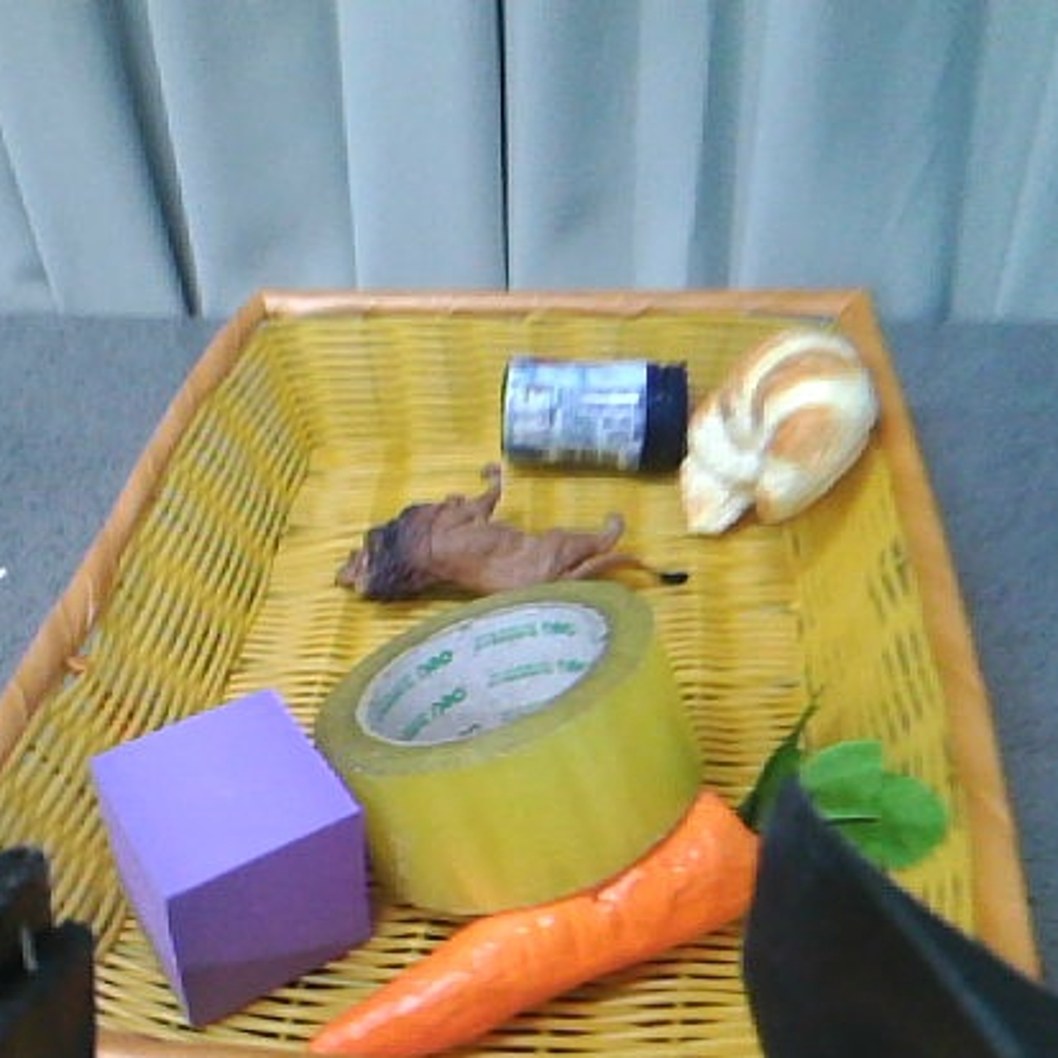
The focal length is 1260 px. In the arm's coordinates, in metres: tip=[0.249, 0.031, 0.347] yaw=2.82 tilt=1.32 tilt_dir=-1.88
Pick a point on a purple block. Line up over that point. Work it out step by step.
Purple block: at (233, 852)
Spot straight below the gripper: below the image
Offset right in the image ≈ -0.057 m
Offset up in the image ≈ 0.148 m
Image right, in the arm's axes = (cos(yaw), sin(yaw)) = (cos(2.82), sin(2.82)) = (-0.949, 0.316)
Image up, in the arm's axes = (-sin(yaw), cos(yaw)) = (-0.316, -0.949)
Move = offset right · image right + offset up · image up = -0.057 · (-0.949, 0.316) + 0.148 · (-0.316, -0.949) = (0.007, -0.158) m
Goal = tip + move = (0.249, 0.031) + (0.007, -0.158) = (0.256, -0.127) m
Distance to move = √(0.007² + (-0.158)²) = 0.158 m
Already lined up (within 0.02 m)? 0.158 ≥ 0.02, so no
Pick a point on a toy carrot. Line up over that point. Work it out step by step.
Toy carrot: at (558, 939)
Spot straight below the gripper: below the image
Offset right in the image ≈ 0.025 m
Offset up in the image ≈ 0.146 m
Image right, in the arm's axes = (cos(yaw), sin(yaw)) = (cos(2.82), sin(2.82)) = (-0.949, 0.316)
Image up, in the arm's axes = (-sin(yaw), cos(yaw)) = (-0.316, -0.949)
Move = offset right · image right + offset up · image up = 0.025 · (-0.949, 0.316) + 0.146 · (-0.316, -0.949) = (-0.070, -0.131) m
Goal = tip + move = (0.249, 0.031) + (-0.070, -0.131) = (0.179, -0.100) m
Distance to move = √((-0.070)² + (-0.131)²) = 0.149 m
Already lined up (within 0.02 m)? 0.149 ≥ 0.02, so no
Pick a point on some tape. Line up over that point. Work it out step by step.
Tape: at (512, 742)
Spot straight below the gripper: below the image
Offset right in the image ≈ 0.017 m
Offset up in the image ≈ 0.172 m
Image right, in the arm's axes = (cos(yaw), sin(yaw)) = (cos(2.82), sin(2.82)) = (-0.949, 0.316)
Image up, in the arm's axes = (-sin(yaw), cos(yaw)) = (-0.316, -0.949)
Move = offset right · image right + offset up · image up = 0.017 · (-0.949, 0.316) + 0.172 · (-0.316, -0.949) = (-0.070, -0.158) m
Goal = tip + move = (0.249, 0.031) + (-0.070, -0.158) = (0.179, -0.127) m
Distance to move = √((-0.070)² + (-0.158)²) = 0.173 m
Already lined up (within 0.02 m)? 0.173 ≥ 0.02, so no
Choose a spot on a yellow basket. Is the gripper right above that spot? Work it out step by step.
Yellow basket: at (213, 438)
Spot straight below the gripper: below the image
Offset right in the image ≈ -0.090 m
Offset up in the image ≈ 0.391 m
Image right, in the arm's axes = (cos(yaw), sin(yaw)) = (cos(2.82), sin(2.82)) = (-0.949, 0.316)
Image up, in the arm's axes = (-sin(yaw), cos(yaw)) = (-0.316, -0.949)
Move = offset right · image right + offset up · image up = -0.090 · (-0.949, 0.316) + 0.391 · (-0.316, -0.949) = (-0.038, -0.399) m
Goal = tip + move = (0.249, 0.031) + (-0.038, -0.399) = (0.211, -0.368) m
Distance to move = √((-0.038)² + (-0.399)²) = 0.401 m
Lined up (within 0.02 m)? 0.401 ≥ 0.02, so no
